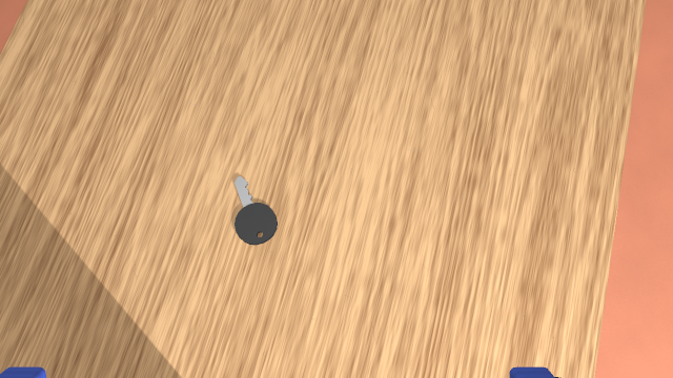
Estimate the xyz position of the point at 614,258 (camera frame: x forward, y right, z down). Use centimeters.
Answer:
(35.6, 16.6, 4.2)

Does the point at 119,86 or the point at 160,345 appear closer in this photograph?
the point at 160,345

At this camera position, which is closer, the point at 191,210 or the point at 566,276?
the point at 566,276

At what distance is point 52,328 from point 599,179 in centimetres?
35.6

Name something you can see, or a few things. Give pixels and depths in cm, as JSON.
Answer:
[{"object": "key", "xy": [253, 217], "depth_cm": 38.3}]

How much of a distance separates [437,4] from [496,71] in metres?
0.067

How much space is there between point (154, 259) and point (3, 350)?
0.352 ft

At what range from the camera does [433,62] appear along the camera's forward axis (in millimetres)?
410

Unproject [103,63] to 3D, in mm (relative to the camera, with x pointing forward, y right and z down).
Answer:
(437, -171, -92)

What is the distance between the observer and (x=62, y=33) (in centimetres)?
44.9

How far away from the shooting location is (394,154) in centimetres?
39.1

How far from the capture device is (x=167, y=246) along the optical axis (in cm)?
38.6

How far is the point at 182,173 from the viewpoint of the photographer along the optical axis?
0.402m

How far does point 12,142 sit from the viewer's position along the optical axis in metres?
0.423

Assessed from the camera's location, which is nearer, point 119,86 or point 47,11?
point 119,86

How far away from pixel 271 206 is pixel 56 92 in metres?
0.186

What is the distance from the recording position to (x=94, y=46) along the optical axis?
0.443m

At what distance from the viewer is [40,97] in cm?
43.3
